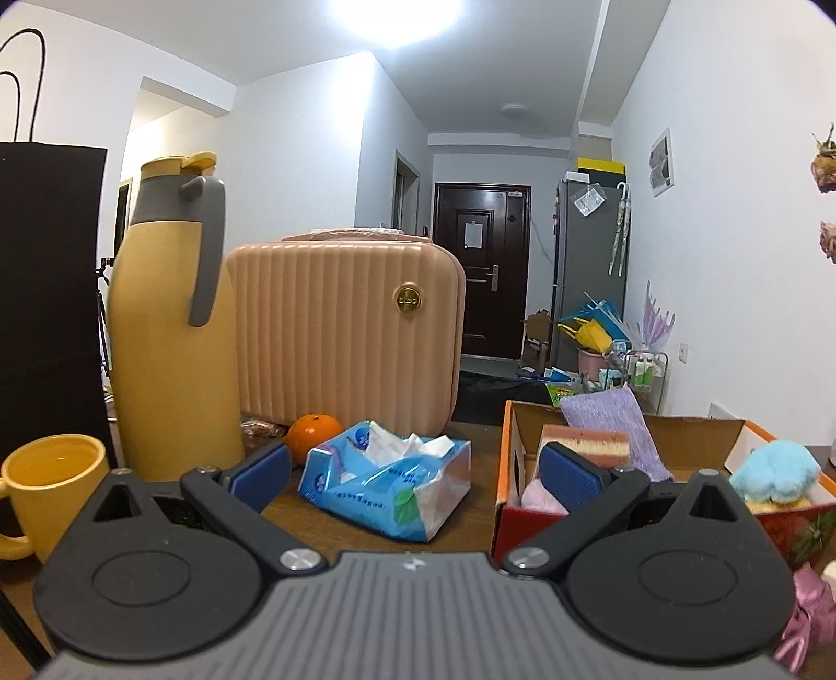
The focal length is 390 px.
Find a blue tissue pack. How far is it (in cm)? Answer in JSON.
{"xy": [405, 499], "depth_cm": 28.2}
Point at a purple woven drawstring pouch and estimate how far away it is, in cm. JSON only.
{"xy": [614, 409], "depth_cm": 37.8}
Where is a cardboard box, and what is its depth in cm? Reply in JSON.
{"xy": [689, 444], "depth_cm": 37.9}
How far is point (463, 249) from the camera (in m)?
4.57
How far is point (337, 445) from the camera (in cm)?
33.8
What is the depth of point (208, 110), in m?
2.63
